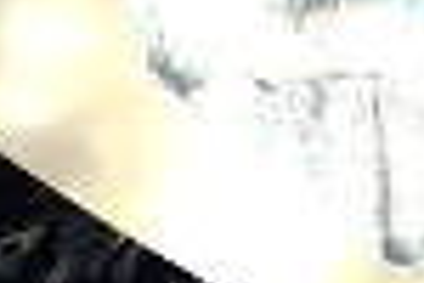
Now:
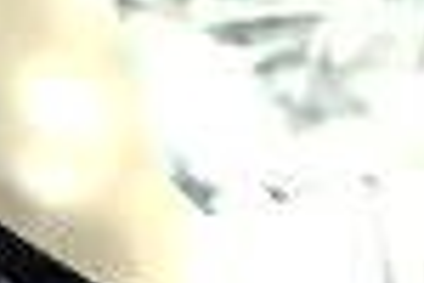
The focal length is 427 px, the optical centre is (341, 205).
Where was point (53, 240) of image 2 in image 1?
[15, 148]
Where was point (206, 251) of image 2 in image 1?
[177, 157]
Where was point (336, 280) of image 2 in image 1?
[321, 197]
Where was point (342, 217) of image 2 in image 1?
[334, 126]
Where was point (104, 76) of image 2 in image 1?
out of view
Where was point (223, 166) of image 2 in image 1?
[204, 61]
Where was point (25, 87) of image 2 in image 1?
out of view
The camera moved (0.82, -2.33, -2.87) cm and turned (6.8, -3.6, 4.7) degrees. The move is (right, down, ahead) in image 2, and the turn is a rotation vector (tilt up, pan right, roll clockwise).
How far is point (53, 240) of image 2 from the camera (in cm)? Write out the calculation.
In image 1: (15, 148)
Lens distortion: too large to triangulate
Depth ≈ 31.6 cm
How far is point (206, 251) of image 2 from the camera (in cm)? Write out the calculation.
In image 1: (177, 157)
Lens distortion: too large to triangulate
Depth ≈ 28.9 cm
